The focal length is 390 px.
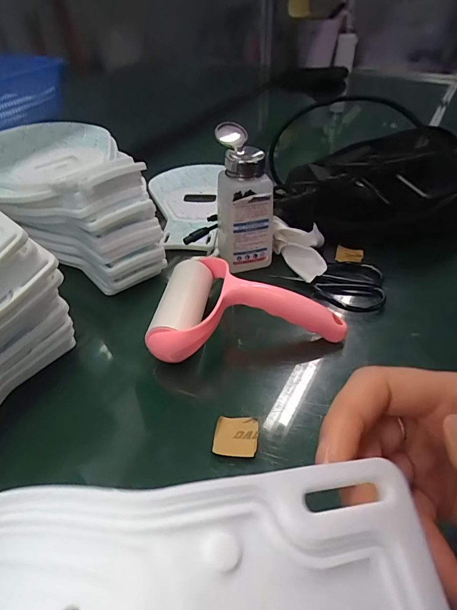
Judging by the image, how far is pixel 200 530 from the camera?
88 mm

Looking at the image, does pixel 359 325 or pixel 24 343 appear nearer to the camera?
pixel 24 343

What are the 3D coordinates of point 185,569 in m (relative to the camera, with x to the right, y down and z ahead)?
(-0.009, 0.057, 0.083)

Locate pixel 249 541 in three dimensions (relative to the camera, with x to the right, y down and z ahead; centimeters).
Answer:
(0.5, 5.5, 9.0)

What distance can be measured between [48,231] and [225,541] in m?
0.420

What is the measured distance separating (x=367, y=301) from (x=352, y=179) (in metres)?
0.158

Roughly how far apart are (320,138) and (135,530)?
4.513 ft

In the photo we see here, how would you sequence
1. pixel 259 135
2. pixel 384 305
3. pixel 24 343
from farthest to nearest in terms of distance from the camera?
1. pixel 259 135
2. pixel 384 305
3. pixel 24 343

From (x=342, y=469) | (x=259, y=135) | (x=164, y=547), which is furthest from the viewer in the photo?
(x=259, y=135)

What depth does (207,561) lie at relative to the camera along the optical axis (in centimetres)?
8.5

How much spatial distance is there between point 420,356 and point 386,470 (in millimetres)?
285

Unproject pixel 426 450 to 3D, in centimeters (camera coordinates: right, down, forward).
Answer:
(7.7, 5.6, 15.0)

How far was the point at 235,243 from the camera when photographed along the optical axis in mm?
419

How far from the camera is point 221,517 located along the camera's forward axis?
9.1 centimetres

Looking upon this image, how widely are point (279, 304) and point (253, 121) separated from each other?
3.761 feet

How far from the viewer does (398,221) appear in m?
0.467

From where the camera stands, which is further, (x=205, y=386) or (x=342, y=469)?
(x=205, y=386)

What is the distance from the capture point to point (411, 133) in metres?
0.481

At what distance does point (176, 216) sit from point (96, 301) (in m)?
0.160

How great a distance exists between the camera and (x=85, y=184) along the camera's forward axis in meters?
0.342

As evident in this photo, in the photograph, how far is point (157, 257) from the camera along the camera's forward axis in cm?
42.3

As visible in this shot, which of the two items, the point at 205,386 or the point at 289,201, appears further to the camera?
the point at 289,201

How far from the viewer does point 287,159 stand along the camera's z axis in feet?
4.606
